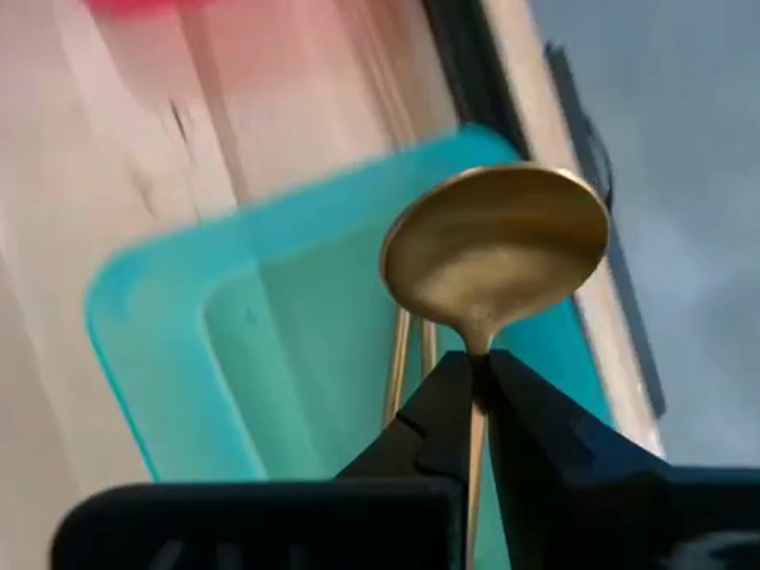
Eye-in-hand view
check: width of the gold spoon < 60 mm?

Yes

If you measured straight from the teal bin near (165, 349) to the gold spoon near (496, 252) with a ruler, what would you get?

About 154 mm

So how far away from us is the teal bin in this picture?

About 200 mm

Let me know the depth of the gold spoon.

About 104 mm

